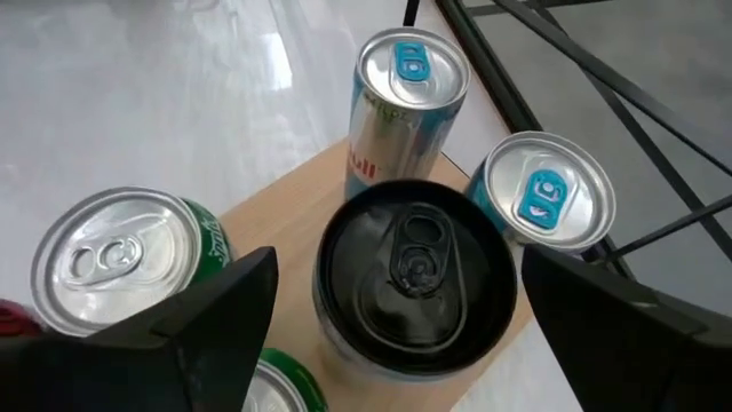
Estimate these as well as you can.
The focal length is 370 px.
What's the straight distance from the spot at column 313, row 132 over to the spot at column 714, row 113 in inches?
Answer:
87.2
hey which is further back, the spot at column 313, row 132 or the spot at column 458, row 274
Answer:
spot at column 313, row 132
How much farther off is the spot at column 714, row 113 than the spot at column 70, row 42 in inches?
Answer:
53.2
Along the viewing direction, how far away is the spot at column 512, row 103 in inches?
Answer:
15.4
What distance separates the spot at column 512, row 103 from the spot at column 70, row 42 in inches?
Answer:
18.6
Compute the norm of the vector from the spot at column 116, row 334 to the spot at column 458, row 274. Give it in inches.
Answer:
3.2
